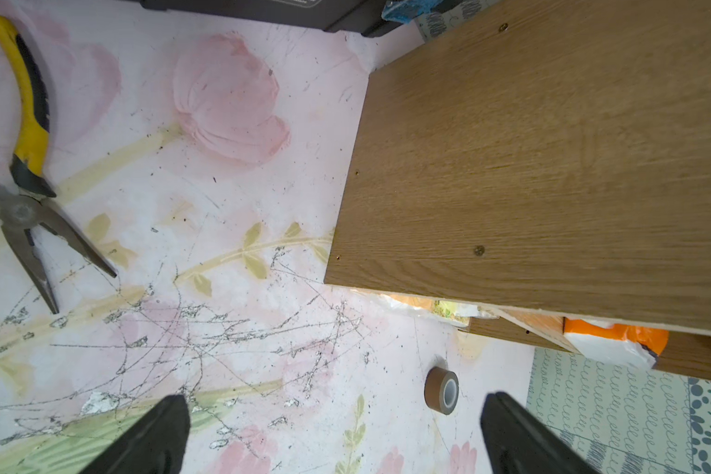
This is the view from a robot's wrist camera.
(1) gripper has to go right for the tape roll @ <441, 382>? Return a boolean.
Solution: True
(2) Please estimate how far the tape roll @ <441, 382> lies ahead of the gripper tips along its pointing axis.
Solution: Something like 25.0 centimeters.
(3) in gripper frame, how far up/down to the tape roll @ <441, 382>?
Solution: It's 29.4 centimeters down in the gripper's frame.
